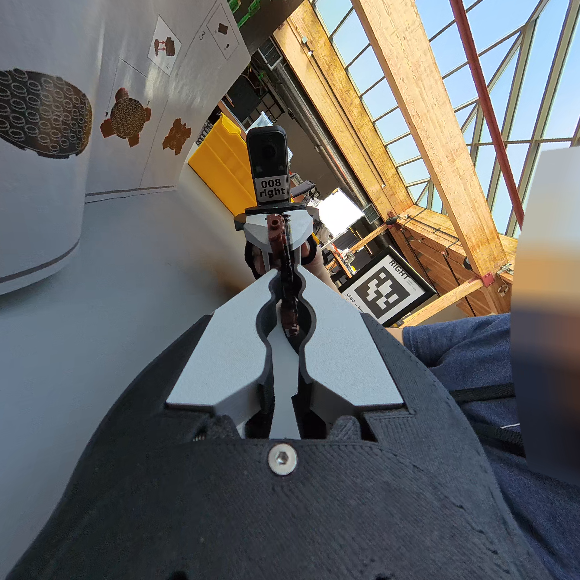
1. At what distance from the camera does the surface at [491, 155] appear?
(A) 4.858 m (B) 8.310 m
A
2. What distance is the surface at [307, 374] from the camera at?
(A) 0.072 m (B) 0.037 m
A
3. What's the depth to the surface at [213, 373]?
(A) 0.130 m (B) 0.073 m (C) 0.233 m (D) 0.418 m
B
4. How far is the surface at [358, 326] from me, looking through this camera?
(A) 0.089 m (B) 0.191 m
A
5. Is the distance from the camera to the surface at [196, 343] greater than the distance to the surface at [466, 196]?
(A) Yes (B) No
B
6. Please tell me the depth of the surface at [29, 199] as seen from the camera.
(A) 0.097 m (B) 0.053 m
A
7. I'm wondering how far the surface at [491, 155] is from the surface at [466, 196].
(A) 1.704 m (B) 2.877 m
A
